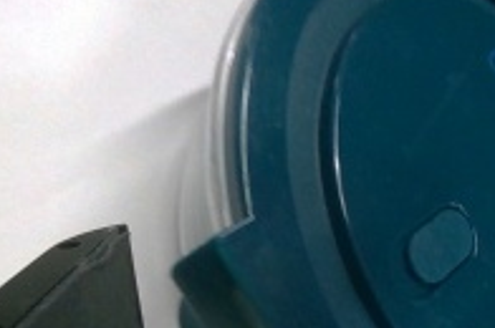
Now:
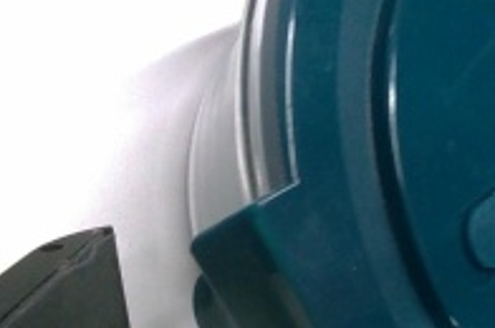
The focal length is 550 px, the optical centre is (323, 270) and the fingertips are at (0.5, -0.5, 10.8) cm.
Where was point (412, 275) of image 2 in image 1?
[359, 291]
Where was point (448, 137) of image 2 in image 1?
[389, 174]
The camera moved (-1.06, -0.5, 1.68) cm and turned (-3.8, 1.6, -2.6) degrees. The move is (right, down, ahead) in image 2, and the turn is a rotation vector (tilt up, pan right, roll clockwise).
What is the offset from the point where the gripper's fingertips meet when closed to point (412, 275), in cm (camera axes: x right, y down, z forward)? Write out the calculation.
Same point in image 1: (359, 291)
Lens distortion: small
Without the rotation = (359, 291) rotated by (3.8, -1.6, 2.6) degrees = (343, 256)
Parallax in x = 343 - 412 = -69 px
Pixels from centre = 343 - 323 = 20 px
Depth = (focal length * move right - pixels from centre * move ahead) / parallax = (550 * (-1.06) - 20 * 1.68) / (-69) = (-583 - 33.6) / (-69) = -616.6 / (-69) = 8.9 cm
Right of the camera = (x - centre x) * depth / focal length = (412 - 323) * 8.9 / 550 = 1.4 cm
Down from the camera = (y - centre y) * depth / focal length = (275 - 270) * 8.9 / 550 = 0.1 cm
From the fingertips = (right, down, depth) - fingertips = (1.4, 0.1, 8.9) - (0.5, -0.5, 10.8) = (0.9, 0.6, -1.9) cm
Would the fingertips close on that exact spot? yes
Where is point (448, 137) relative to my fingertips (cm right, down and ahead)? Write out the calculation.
Same point in image 1: (389, 174)
Lens distortion: small
Without the rotation = (389, 174) rotated by (3.8, -1.6, 2.6) degrees = (379, 139)
Parallax in x = 379 - 448 = -69 px
Pixels from centre = 379 - 323 = 56 px
Depth = (focal length * move right - pixels from centre * move ahead) / parallax = (550 * (-1.06) - 56 * 1.68) / (-69) = (-583 - 94.08) / (-69) = -677.08 / (-69) = 9.8 cm
Right of the camera = (x - centre x) * depth / focal length = (448 - 323) * 9.8 / 550 = 2.2 cm
Down from the camera = (y - centre y) * depth / focal length = (137 - 270) * 9.8 / 550 = -2.4 cm
From the fingertips = (right, down, depth) - fingertips = (2.2, -2.4, 9.8) - (0.5, -0.5, 10.8) = (1.7, -1.9, -1.0) cm
Would the fingertips close on that exact spot? no
